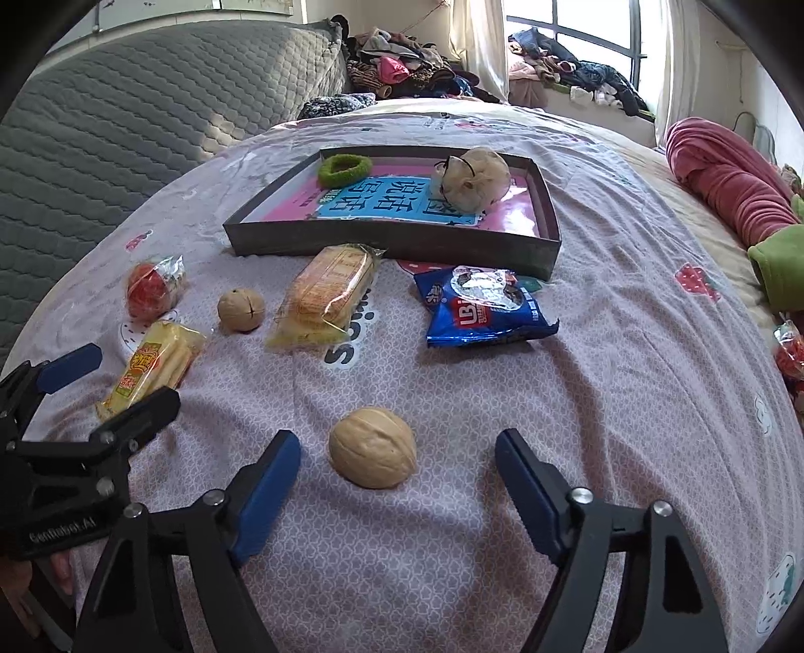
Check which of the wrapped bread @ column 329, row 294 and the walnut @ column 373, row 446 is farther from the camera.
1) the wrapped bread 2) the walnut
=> 1
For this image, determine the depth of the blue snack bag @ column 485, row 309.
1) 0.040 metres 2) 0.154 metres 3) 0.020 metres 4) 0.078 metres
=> 2
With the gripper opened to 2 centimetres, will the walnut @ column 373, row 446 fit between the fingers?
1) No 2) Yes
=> 1
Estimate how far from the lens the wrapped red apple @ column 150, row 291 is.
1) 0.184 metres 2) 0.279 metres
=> 1
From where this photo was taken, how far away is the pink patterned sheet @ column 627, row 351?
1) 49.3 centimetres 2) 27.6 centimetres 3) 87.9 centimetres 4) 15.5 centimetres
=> 4
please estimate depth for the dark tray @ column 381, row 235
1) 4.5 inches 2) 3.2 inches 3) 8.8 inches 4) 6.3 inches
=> 3
